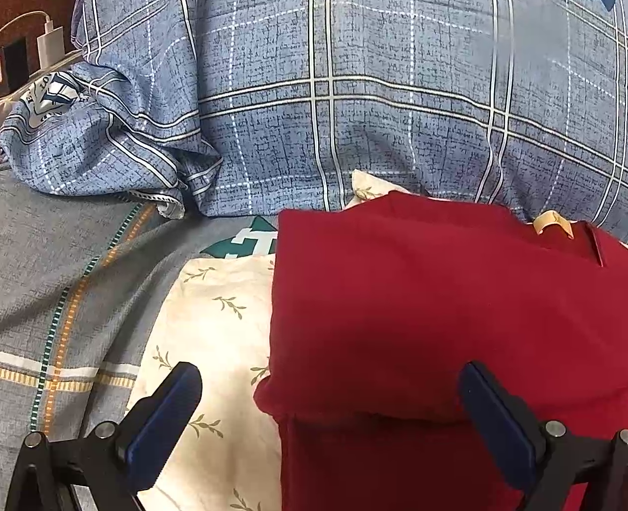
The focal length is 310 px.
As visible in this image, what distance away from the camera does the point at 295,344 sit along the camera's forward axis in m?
0.14

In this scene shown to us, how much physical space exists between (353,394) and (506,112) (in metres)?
0.24

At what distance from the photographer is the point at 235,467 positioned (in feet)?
0.38

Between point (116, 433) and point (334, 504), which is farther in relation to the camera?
point (334, 504)

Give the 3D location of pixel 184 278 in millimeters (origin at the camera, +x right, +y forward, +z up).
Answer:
(-99, 218, -16)

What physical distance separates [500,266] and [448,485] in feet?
0.46

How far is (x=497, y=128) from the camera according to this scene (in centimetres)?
20.3

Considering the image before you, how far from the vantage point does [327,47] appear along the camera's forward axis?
20.2 centimetres

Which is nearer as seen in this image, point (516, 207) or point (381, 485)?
point (381, 485)

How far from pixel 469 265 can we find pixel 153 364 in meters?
0.21

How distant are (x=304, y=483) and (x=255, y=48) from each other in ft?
0.98

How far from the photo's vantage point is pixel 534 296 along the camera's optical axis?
157mm

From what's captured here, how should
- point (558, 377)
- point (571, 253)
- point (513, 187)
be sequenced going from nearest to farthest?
point (558, 377) → point (571, 253) → point (513, 187)

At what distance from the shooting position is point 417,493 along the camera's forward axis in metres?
0.09

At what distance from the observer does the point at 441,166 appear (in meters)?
0.23

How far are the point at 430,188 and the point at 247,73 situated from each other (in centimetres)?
18.5

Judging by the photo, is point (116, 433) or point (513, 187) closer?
point (116, 433)

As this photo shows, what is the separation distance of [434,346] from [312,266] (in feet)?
0.27

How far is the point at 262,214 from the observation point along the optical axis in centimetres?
28.4

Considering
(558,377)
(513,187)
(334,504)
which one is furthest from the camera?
(513,187)

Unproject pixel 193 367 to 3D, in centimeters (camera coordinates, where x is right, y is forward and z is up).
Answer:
(-4.5, 10.1, -4.0)

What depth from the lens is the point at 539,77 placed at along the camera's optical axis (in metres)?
0.17

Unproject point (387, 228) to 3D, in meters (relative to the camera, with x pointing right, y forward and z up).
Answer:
(0.049, 0.199, 0.018)
